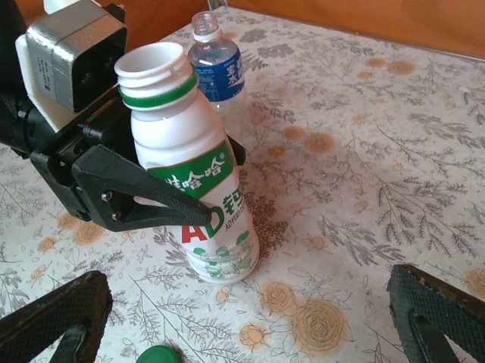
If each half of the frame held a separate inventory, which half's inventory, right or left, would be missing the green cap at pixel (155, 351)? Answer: right
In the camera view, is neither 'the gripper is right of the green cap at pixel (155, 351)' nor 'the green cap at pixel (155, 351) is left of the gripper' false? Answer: yes
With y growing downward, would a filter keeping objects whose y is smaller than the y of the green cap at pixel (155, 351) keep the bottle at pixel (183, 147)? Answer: yes
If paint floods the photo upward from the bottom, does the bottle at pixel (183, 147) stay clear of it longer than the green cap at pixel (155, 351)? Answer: yes
